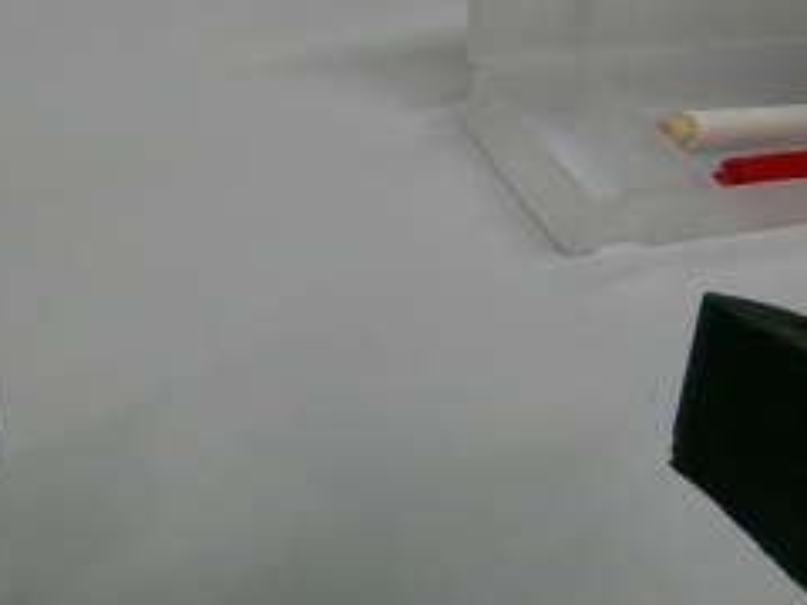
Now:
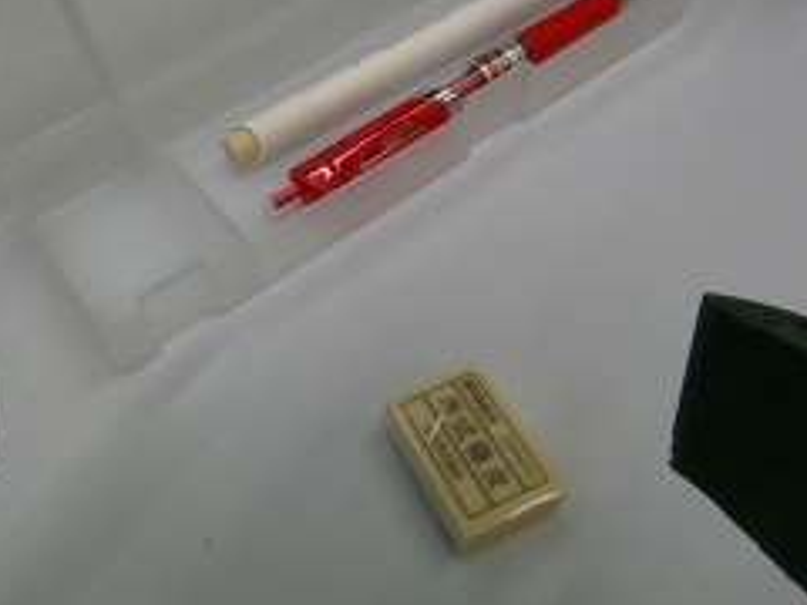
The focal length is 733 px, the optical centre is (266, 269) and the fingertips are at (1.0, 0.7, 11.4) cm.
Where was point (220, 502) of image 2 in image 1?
[660, 374]
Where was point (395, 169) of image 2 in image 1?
out of view
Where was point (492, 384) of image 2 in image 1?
out of view
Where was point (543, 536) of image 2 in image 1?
out of view
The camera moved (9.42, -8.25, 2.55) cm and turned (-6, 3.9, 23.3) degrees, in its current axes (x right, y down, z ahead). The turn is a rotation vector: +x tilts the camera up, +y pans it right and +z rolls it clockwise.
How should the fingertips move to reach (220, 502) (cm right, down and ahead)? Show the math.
Match in image 1: (660, 374)
Lens distortion: small
Corrected for the turn = (660, 374) rotated by (6, -3.9, -23.3) degrees = (593, 148)
Disparity in x = 593 - 220 = 373 px
Pixels from centre = 593 - 266 = 327 px
Depth = (focal length * move right - pixels from centre * move ahead) / disparity = (733 * 9.42 - 327 * 2.55) / 373 = (6904.86 - 833.85) / 373 = 6071.01 / 373 = 16.3 cm
Right of the camera = (x - centre x) * depth / focal length = (220 - 266) * 16.3 / 733 = -1.0 cm
Down from the camera = (y - centre y) * depth / focal length = (502 - 269) * 16.3 / 733 = 5.2 cm
Offset = (right, down, depth) - fingertips = (-1.0, 5.2, 16.3) - (1.0, 0.7, 11.4) = (-2.0, 4.5, 4.9) cm
Is that point where the fingertips would close? no
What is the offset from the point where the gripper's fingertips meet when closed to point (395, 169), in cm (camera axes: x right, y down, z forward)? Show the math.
Match in image 1: out of view, so can't triangulate
Depth by eye: about 19.4 cm
Right of the camera = (x - centre x) * depth / focal length = (395 - 266) * 19.4 / 733 = 3.4 cm
Down from the camera = (y - centre y) * depth / focal length = (169 - 269) * 19.4 / 733 = -2.6 cm
Offset = (right, down, depth) - fingertips = (3.4, -2.6, 19.4) - (1.0, 0.7, 11.4) = (2.4, -3.3, 8.0) cm
Is that point where the fingertips would close? no
